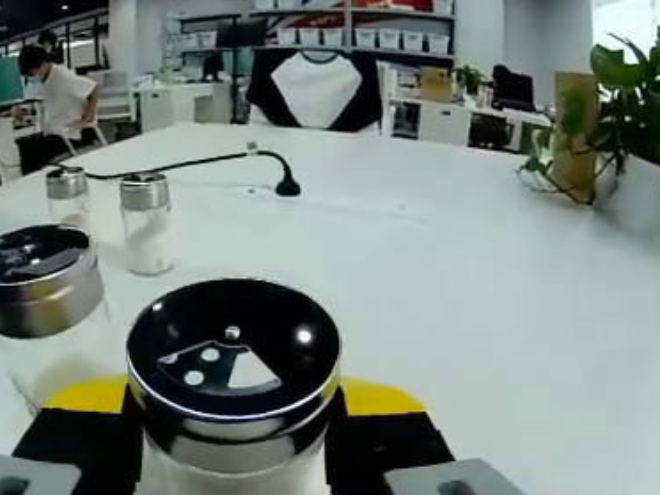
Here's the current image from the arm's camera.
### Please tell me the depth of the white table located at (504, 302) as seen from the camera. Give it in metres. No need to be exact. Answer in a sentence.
Looking through the camera, the white table located at (504, 302) is about 0.33 metres away.

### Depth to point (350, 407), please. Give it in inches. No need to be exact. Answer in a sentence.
Point (350, 407) appears at a camera distance of 4 inches.

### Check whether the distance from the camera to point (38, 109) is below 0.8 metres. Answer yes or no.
No.

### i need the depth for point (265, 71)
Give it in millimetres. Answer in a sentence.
The estimated depth of point (265, 71) from the camera is 1193 millimetres.

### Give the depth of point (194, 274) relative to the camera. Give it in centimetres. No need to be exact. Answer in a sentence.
In this image, the depth of point (194, 274) is roughly 33 centimetres.

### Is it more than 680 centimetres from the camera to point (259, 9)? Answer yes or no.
No.

